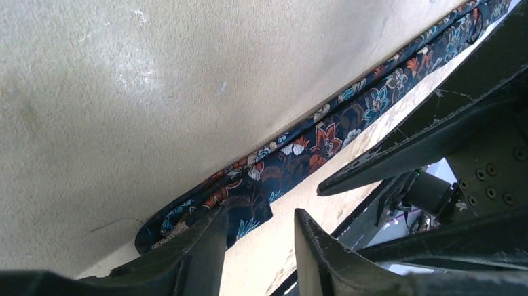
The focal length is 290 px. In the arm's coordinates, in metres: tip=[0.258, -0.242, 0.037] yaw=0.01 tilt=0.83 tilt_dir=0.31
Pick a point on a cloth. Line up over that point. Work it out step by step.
Cloth: at (255, 181)
Going straight down, the gripper lands at: (240, 198)
Offset right in the picture ≈ 0.014 m
Offset up in the picture ≈ 0.002 m
Picture right, in the arm's axes = (cos(yaw), sin(yaw)) = (cos(0.01), sin(0.01)) = (1.000, 0.010)
Picture up, in the arm's axes = (-sin(yaw), cos(yaw)) = (-0.010, 1.000)
Move = offset right · picture right + offset up · picture up = 0.014 · (1.000, 0.010) + 0.002 · (-0.010, 1.000) = (0.014, 0.002) m
Goal = tip + move = (0.258, -0.242) + (0.014, 0.002) = (0.272, -0.240) m
Length of the move = √(0.014² + 0.002²) = 0.014 m
Already lined up (within 0.02 m)? 0.014 < 0.02, so yes
